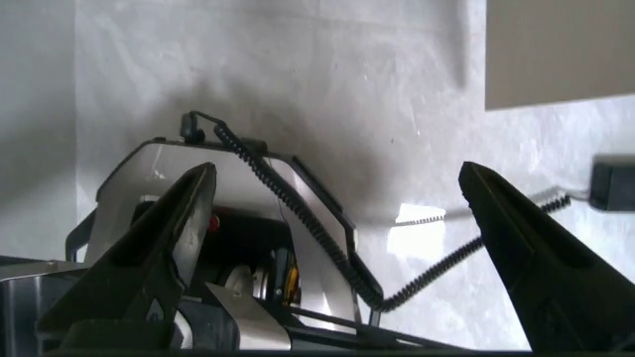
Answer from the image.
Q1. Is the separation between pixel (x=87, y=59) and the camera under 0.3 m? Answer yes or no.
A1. no

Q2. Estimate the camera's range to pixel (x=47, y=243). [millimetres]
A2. about 812 mm

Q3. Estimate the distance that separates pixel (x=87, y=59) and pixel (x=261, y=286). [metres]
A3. about 0.681 m

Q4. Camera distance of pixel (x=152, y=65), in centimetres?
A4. about 73.5 cm

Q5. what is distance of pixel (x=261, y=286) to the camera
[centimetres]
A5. about 50.3 cm

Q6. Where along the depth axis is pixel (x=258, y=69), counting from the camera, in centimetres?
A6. about 69.9 cm

